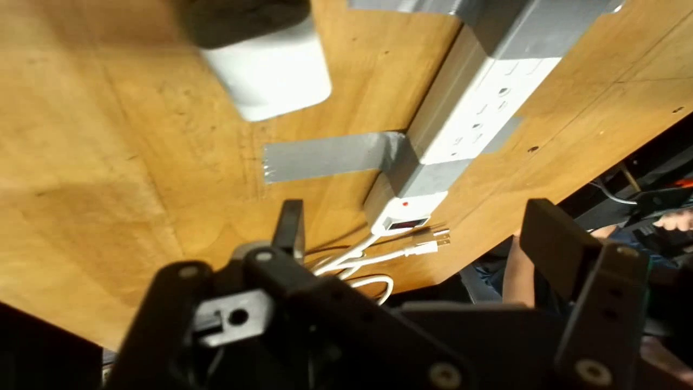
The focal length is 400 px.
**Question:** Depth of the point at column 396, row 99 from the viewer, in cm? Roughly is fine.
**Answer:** 23 cm from the camera.

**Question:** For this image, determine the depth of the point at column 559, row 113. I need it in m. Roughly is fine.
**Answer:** It's roughly 0.30 m from the lens.

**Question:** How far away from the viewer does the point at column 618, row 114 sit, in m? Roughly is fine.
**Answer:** Maybe 0.33 m.

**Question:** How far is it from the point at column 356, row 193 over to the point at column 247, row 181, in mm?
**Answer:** Close to 95 mm.

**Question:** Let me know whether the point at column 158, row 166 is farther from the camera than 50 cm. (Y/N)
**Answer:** N

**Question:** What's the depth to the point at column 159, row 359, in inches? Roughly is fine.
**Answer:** The depth is 3 in.

